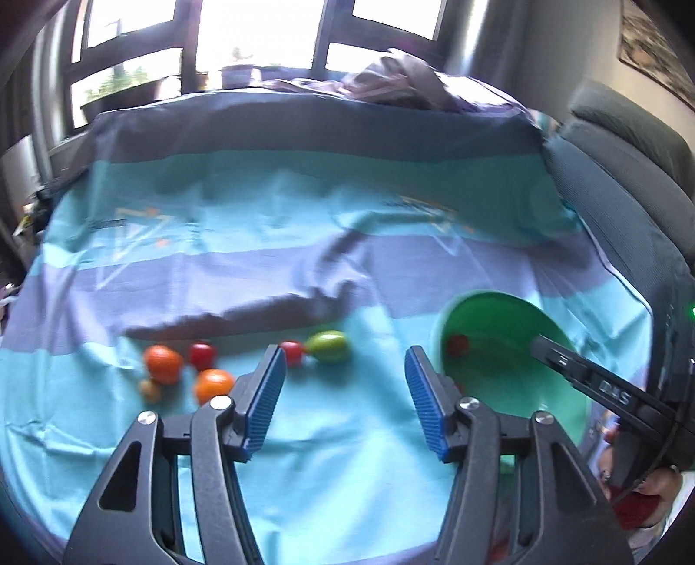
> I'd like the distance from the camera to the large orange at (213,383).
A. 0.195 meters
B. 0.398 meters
A.
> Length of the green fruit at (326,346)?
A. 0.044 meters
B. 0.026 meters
A.
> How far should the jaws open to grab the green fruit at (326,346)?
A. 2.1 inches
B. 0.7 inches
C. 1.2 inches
C.
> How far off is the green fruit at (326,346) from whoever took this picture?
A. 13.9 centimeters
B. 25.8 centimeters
B.
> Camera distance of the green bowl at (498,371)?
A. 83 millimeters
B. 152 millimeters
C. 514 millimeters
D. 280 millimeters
D.
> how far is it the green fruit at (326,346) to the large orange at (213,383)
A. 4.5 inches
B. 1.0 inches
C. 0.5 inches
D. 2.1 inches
A.
